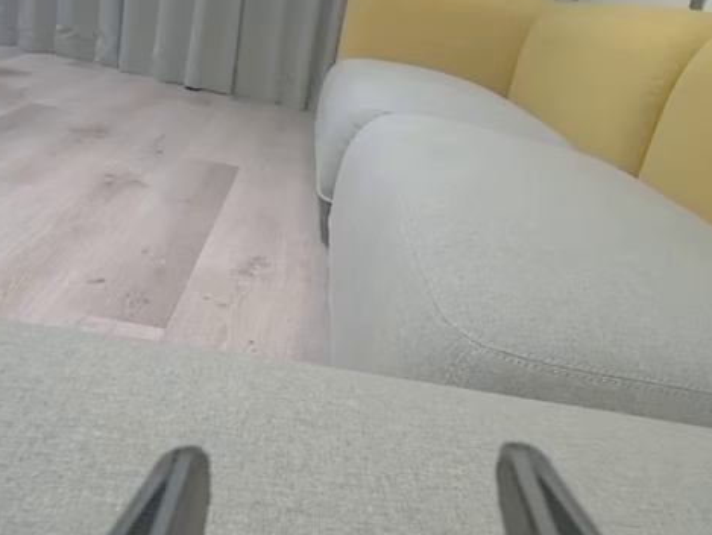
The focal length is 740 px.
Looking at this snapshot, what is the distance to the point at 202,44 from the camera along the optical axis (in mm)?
3545

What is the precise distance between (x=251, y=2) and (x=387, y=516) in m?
3.53

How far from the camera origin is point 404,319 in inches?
26.29

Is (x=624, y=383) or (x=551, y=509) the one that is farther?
(x=624, y=383)

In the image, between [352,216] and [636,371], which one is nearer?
[636,371]

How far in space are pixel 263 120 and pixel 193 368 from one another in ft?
9.46

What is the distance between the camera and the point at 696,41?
1621 millimetres

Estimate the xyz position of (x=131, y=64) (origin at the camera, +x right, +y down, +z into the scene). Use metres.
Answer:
(-1.021, -0.905, 3.575)

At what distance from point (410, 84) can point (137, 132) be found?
908 mm

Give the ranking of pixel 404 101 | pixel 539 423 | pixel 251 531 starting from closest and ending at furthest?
pixel 251 531
pixel 539 423
pixel 404 101

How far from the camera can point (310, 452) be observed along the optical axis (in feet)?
0.96

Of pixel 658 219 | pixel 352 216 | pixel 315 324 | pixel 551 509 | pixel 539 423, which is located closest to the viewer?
pixel 551 509

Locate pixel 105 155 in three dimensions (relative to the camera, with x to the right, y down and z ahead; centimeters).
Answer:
(-69.4, -30.3, 213.8)

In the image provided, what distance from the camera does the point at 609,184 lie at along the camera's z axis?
1.20m

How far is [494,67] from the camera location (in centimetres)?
275.9

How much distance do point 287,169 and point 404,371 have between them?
1920 mm

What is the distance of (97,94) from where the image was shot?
2933 mm

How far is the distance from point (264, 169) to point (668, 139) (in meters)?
1.25

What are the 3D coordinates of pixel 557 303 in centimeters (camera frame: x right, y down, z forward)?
(17.0, 3.1, 63.4)

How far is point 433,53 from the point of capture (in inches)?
109.17

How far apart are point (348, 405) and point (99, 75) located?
3260mm

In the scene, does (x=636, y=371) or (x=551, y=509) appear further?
(x=636, y=371)

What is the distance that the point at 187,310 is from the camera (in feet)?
4.27
